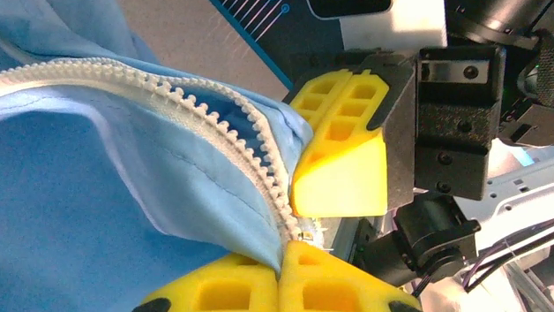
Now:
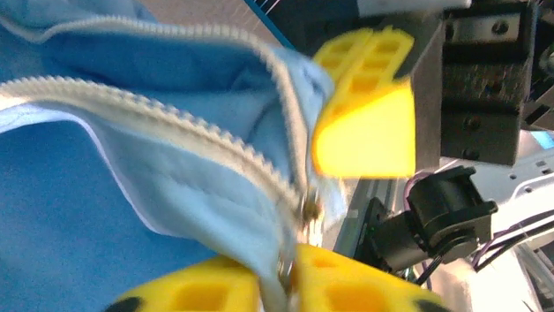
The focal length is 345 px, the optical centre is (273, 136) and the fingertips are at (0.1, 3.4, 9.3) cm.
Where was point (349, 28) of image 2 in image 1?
[330, 68]
